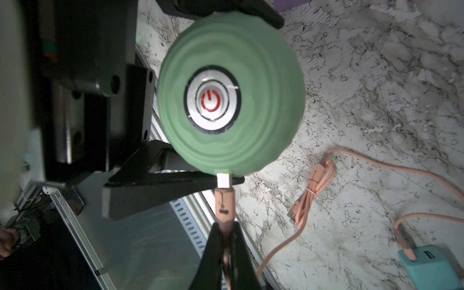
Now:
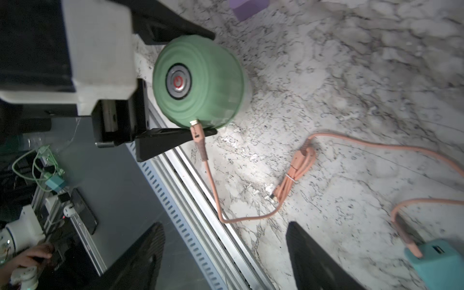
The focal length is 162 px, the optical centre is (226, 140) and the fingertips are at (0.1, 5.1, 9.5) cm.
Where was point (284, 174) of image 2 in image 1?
[299, 176]
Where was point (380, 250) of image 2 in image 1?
[377, 250]
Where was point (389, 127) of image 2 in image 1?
[409, 145]
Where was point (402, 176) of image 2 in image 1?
[410, 190]
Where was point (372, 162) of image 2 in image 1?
[386, 174]
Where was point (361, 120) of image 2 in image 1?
[384, 135]
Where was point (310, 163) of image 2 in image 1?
[330, 178]
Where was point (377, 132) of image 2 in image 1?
[396, 148]
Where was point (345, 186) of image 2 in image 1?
[356, 194]
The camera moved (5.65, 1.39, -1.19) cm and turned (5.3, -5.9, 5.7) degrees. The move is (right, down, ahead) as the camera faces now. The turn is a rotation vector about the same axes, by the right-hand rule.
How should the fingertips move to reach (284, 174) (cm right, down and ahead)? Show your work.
In image 1: (299, 176)
Lens distortion: small
Without the rotation = (299, 176) rotated by (-5.3, 5.9, -5.7) degrees = (327, 186)
Parallax in x = 327 - 284 = 43 px
Pixels from centre = 327 - 226 = 101 px
Depth = (focal length × move right - pixels from centre × move ahead) / parallax = (162 × 5.65 - 101 × (-1.19)) / 43 = (915.3 - (-120.19)) / 43 = 1035.49 / 43 = 24.1 cm
Right of the camera ≈ 8.7 cm
Down from the camera ≈ 4.7 cm
Offset = (right, down, depth) - fingertips = (8.7, 4.7, 24.1) - (0.1, 5.1, 9.5) = (8.6, -0.4, 14.6) cm
If I closed now, would that point be between the fingertips? no
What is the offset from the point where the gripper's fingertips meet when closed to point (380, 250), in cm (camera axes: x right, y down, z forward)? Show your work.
In image 1: (377, 250)
Lens distortion: small
Without the rotation = (377, 250) rotated by (-5.3, 5.9, -5.7) degrees = (439, 269)
Parallax in x = 439 - 380 = 59 px
Pixels from centre = 439 - 226 = 213 px
Depth = (focal length × move right - pixels from centre × move ahead) / parallax = (162 × 5.65 - 213 × (-1.19)) / 59 = (915.3 - (-253.47)) / 59 = 1168.77 / 59 = 19.8 cm
Right of the camera ≈ 18.9 cm
Down from the camera ≈ 12.5 cm
Offset = (right, down, depth) - fingertips = (18.9, 12.5, 19.8) - (0.1, 5.1, 9.5) = (18.8, 7.4, 10.3) cm
If I closed now, would that point be between the fingertips? no
